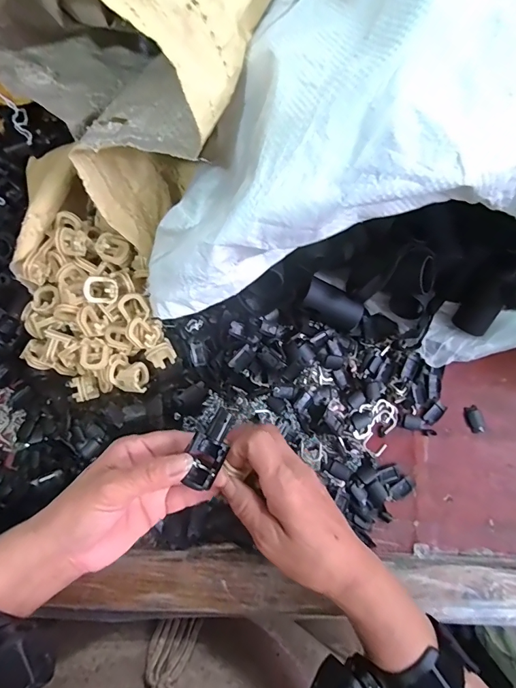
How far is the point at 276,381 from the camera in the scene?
1.144 feet

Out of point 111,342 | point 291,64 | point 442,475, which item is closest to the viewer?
point 291,64

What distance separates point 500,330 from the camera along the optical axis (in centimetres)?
35.8

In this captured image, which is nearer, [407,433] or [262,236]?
[262,236]

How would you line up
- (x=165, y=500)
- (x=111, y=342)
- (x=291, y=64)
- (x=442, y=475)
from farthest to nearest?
(x=442, y=475)
(x=111, y=342)
(x=165, y=500)
(x=291, y=64)

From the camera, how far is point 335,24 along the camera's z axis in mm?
234

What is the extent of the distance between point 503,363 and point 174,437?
323 millimetres

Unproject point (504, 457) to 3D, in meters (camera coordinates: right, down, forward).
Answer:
(0.227, 0.105, 0.361)

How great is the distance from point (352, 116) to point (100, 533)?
280 mm

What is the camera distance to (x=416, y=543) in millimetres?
342

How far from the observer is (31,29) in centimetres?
33.6

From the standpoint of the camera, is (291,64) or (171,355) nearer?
(291,64)

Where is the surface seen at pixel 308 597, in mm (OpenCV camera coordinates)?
(40, 201, 311)

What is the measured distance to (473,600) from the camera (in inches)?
12.39

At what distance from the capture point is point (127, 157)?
315mm

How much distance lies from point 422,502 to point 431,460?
0.04 metres

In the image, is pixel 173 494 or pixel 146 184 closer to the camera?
pixel 173 494

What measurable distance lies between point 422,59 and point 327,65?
54 mm

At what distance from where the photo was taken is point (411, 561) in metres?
0.33

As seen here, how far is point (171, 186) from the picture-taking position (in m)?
0.36

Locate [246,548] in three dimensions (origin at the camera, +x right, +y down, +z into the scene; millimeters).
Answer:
(-10, 171, 327)

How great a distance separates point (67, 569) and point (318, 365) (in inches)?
9.66

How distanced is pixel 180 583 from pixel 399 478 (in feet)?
0.67
